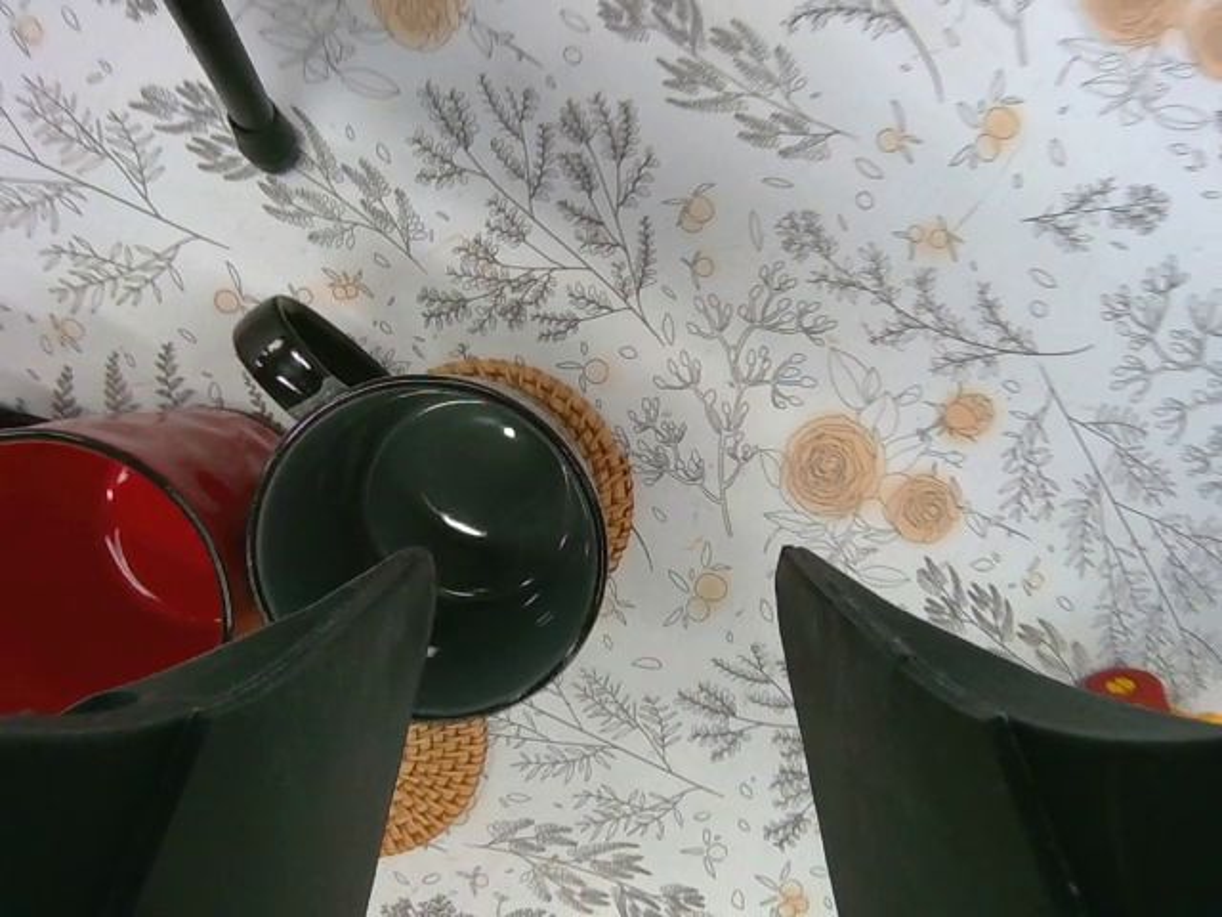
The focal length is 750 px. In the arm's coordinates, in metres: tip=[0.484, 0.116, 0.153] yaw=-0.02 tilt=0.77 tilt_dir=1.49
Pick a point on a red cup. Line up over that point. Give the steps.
Red cup: pixel (125, 507)
Going straight down, the gripper lands at: (598, 528)
Gap right in the picture ≈ -0.161 m
Gap up in the picture ≈ -0.006 m, after correcting for the viewing angle (in raw pixels, the point is above the landing spot)
Picture right, in the arm's axes = (cos(yaw), sin(yaw)) = (cos(-0.02), sin(-0.02)) = (1.000, -0.020)
Picture up, in the arm's axes = (-sin(yaw), cos(yaw)) = (0.020, 1.000)
Move = gap right × picture right + gap up × picture up = -0.161 × (1.000, -0.020) + (-0.006) × (0.020, 1.000) = (-0.161, -0.003) m
New position = tip + move = (0.484, 0.116) + (-0.161, -0.003) = (0.323, 0.113) m
Length of the move = √((-0.161)² + (-0.003)²) = 0.161 m
Already lined up (within 0.02 m)? 0.161 ≥ 0.02, so no
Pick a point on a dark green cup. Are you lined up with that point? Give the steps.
Dark green cup: pixel (451, 467)
Going straight down, the gripper lands at: (598, 528)
Gap right in the picture ≈ -0.049 m
Gap up in the picture ≈ 0.007 m
Picture right, in the arm's axes = (cos(yaw), sin(yaw)) = (cos(-0.02), sin(-0.02)) = (1.000, -0.020)
Picture up, in the arm's axes = (-sin(yaw), cos(yaw)) = (0.020, 1.000)
Move = gap right × picture right + gap up × picture up = -0.049 × (1.000, -0.020) + 0.007 × (0.020, 1.000) = (-0.049, 0.008) m
New position = tip + move = (0.484, 0.116) + (-0.049, 0.008) = (0.435, 0.124) m
Length of the move = √((-0.049)² + 0.008²) = 0.050 m
Lined up (within 0.02 m)? 0.050 ≥ 0.02, so no
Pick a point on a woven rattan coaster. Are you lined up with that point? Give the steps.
Woven rattan coaster: pixel (443, 755)
Going straight down, the gripper lands at: (598, 528)
Gap right in the picture ≈ -0.056 m
Gap up in the picture ≈ -0.106 m
Picture right, in the arm's axes = (cos(yaw), sin(yaw)) = (cos(-0.02), sin(-0.02)) = (1.000, -0.020)
Picture up, in the arm's axes = (-sin(yaw), cos(yaw)) = (0.020, 1.000)
Move = gap right × picture right + gap up × picture up = -0.056 × (1.000, -0.020) + (-0.106) × (0.020, 1.000) = (-0.058, -0.105) m
New position = tip + move = (0.484, 0.116) + (-0.058, -0.105) = (0.426, 0.011) m
Length of the move = √((-0.058)² + (-0.105)²) = 0.120 m
Lined up (within 0.02 m)? 0.120 ≥ 0.02, so no
